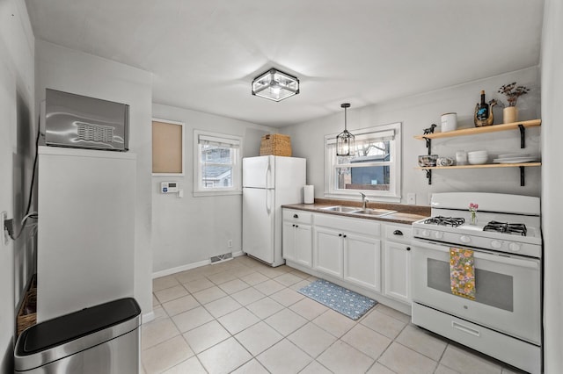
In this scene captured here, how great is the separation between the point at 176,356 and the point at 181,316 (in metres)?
0.59

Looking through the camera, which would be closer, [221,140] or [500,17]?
[500,17]

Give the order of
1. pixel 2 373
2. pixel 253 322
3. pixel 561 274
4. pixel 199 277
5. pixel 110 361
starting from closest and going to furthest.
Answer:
pixel 561 274, pixel 2 373, pixel 110 361, pixel 253 322, pixel 199 277

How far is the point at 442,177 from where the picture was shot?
109 inches

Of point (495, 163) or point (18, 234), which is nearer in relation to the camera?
point (18, 234)

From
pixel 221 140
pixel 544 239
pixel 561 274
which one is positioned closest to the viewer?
pixel 561 274

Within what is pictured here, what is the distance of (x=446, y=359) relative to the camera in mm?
1877

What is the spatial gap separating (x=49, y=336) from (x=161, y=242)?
87.9 inches

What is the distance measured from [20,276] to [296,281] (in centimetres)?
261

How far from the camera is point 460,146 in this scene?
105 inches

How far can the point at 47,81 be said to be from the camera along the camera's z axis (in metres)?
1.87

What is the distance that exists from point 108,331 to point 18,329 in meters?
0.54

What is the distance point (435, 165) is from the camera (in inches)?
107

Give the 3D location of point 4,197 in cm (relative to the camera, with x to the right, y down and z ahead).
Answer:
(-132, 5, 120)

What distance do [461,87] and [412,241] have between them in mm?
1751

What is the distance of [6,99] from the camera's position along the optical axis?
1.19 metres

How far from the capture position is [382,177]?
3.42 meters

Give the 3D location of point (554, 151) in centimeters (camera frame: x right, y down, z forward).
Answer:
(125, -16, 114)

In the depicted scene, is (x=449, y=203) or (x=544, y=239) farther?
(x=449, y=203)

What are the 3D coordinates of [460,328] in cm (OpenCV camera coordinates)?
(142, 113, 199)

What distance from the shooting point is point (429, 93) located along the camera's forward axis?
288 centimetres

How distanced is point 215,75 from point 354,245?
7.70 ft

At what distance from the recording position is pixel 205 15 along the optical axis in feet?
5.12
